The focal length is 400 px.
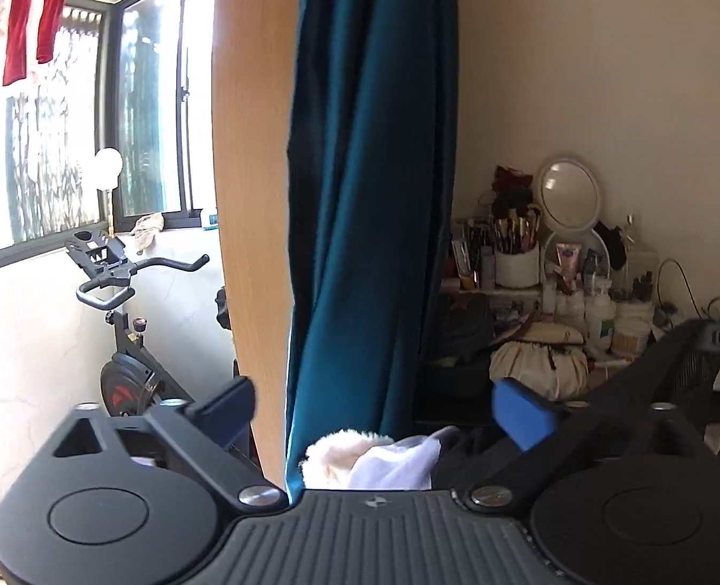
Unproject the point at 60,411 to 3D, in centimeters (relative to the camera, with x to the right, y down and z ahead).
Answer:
(-131.3, 52.4, 131.7)

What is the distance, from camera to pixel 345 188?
1.612 ft

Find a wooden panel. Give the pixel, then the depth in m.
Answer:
[248,148], 0.618 m

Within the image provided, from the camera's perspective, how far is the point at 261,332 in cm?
72.0

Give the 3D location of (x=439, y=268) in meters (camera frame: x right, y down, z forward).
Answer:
(0.139, -0.043, 0.691)

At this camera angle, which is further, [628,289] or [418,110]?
[628,289]

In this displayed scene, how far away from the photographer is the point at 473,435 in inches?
18.47

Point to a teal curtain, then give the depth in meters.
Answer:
(371,201), 0.507 meters

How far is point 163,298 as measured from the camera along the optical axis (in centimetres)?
154.8

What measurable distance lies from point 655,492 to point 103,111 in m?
2.192

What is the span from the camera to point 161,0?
1349 millimetres

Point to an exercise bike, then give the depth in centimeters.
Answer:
[126, 340], 128.5 centimeters

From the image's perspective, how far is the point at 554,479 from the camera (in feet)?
0.210

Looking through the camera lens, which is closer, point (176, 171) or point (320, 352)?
point (320, 352)

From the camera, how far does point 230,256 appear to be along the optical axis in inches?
27.48

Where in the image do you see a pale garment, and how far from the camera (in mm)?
[399, 465], 431 mm

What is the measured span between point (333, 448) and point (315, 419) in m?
0.154

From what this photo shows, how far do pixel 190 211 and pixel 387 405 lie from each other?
130.8cm

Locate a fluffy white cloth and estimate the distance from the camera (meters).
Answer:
[342, 447], 0.497 meters

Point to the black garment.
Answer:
(692, 362)

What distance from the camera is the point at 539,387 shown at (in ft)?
2.276

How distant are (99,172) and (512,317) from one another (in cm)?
179.1

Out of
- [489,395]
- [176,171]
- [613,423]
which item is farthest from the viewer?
[176,171]
